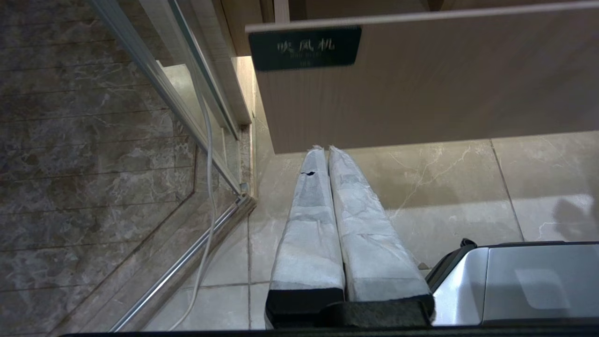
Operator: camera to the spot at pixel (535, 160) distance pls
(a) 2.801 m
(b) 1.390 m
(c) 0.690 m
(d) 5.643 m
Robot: (c) 0.690 m
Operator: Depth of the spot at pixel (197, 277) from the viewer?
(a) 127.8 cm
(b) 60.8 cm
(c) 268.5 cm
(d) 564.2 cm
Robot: (b) 60.8 cm
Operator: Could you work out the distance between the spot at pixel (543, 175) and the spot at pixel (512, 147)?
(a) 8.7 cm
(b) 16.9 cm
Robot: (a) 8.7 cm
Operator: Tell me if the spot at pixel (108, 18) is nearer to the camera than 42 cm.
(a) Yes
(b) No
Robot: (a) Yes
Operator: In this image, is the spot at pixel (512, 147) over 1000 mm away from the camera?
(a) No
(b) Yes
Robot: (a) No
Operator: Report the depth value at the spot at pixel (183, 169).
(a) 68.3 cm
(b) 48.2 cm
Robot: (a) 68.3 cm
